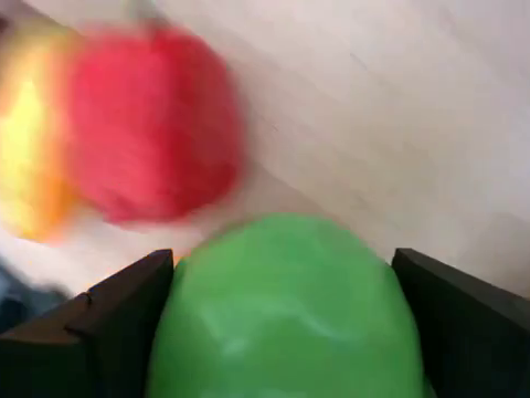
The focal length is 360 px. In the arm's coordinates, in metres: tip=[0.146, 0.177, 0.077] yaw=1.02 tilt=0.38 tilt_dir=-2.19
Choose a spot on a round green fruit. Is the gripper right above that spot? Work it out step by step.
Round green fruit: at (294, 315)
Where the gripper would land: (280, 261)
Error right in the image ~ 0.012 m
Error up in the image ~ 0.007 m, ignoring height (the point only appears below the landing spot because of the viewpoint)
Image right, in the arm's axes = (cos(yaw), sin(yaw)) = (cos(1.02), sin(1.02)) = (0.523, 0.852)
Image up, in the arm's axes = (-sin(yaw), cos(yaw)) = (-0.852, 0.523)
Move = error right * image right + error up * image up = 0.012 * (0.523, 0.852) + 0.007 * (-0.852, 0.523) = (0.000, 0.014) m
Target = tip + move = (0.146, 0.177) + (0.000, 0.014) = (0.146, 0.191) m
Length of the move = sqrt(0.000**2 + 0.014**2) = 0.014 m
Lined up (within 0.02 m)? 0.014 < 0.02, so yes
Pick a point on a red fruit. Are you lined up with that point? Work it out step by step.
Red fruit: at (150, 123)
Where the gripper would land: (280, 261)
Error right in the image ~ -0.059 m
Error up in the image ~ 0.037 m
Image right, in the arm's axes = (cos(yaw), sin(yaw)) = (cos(1.02), sin(1.02)) = (0.523, 0.852)
Image up, in the arm's axes = (-sin(yaw), cos(yaw)) = (-0.852, 0.523)
Move = error right * image right + error up * image up = -0.059 * (0.523, 0.852) + 0.037 * (-0.852, 0.523) = (-0.062, -0.031) m
Target = tip + move = (0.146, 0.177) + (-0.062, -0.031) = (0.084, 0.146) m
Length of the move = sqrt((-0.062)**2 + (-0.031)**2) = 0.069 m
Lined up (within 0.02 m)? 0.069 >= 0.02, so no
